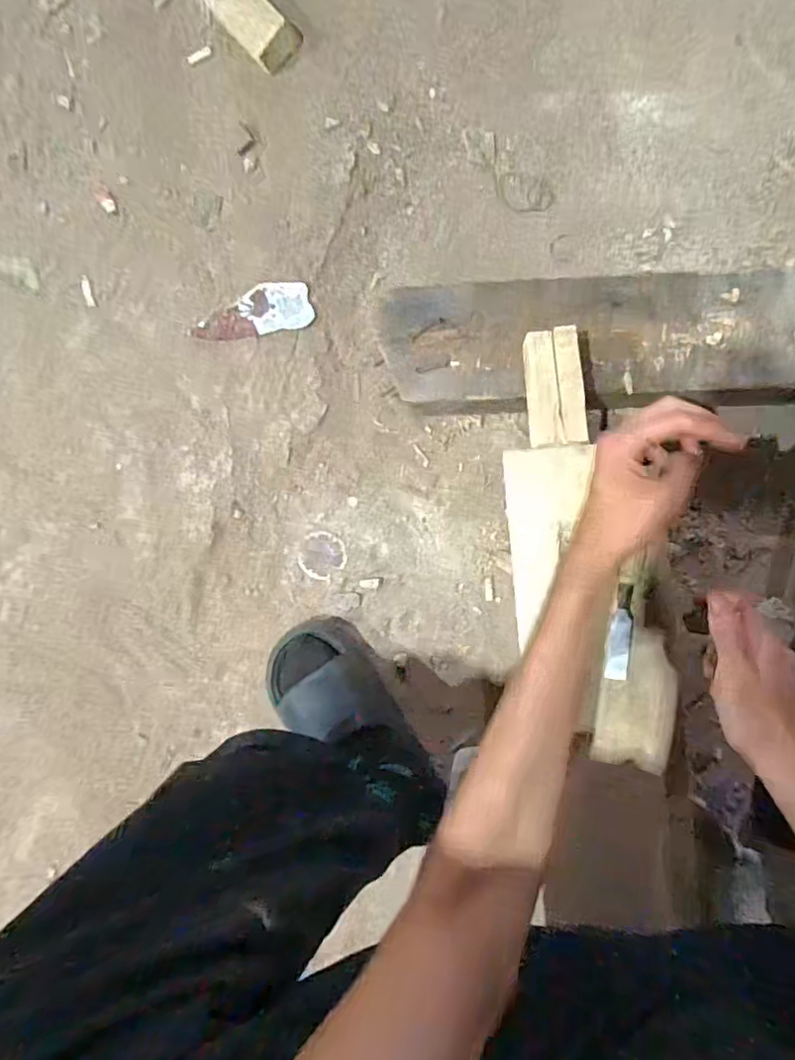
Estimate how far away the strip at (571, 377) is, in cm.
51.6
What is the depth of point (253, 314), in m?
0.656
